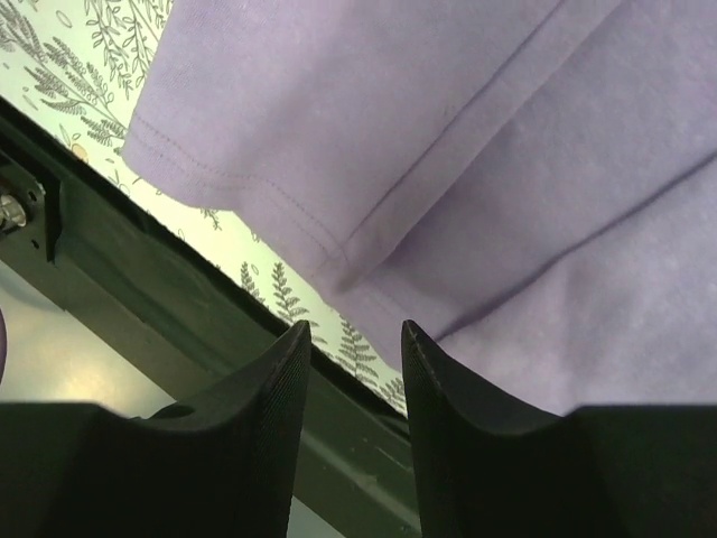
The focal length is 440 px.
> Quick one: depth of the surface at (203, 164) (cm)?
It's 15.8 cm away.
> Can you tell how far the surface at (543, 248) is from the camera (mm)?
That's 139 mm.
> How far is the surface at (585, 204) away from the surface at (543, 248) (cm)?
Somewhere around 1.8 cm.
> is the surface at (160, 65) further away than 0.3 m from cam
no
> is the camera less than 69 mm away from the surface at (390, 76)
no
